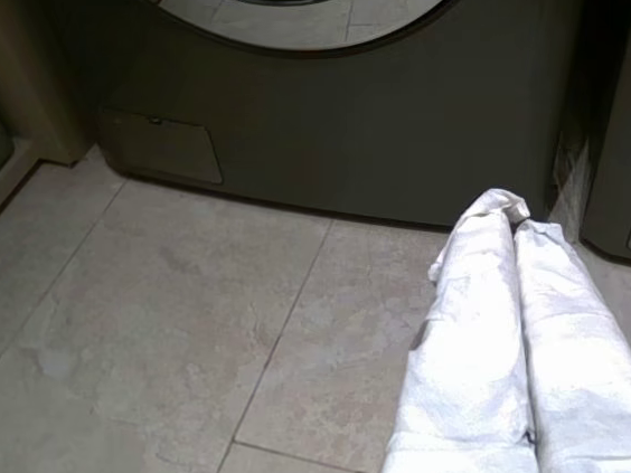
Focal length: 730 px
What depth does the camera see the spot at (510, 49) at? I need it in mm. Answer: around 824 mm
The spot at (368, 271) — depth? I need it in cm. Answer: around 108 cm
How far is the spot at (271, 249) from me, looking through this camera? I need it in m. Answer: around 1.14 m
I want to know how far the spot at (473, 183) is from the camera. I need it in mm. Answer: around 1001 mm
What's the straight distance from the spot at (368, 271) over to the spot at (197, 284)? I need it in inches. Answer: around 10 in
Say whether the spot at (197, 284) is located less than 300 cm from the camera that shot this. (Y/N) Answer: Y
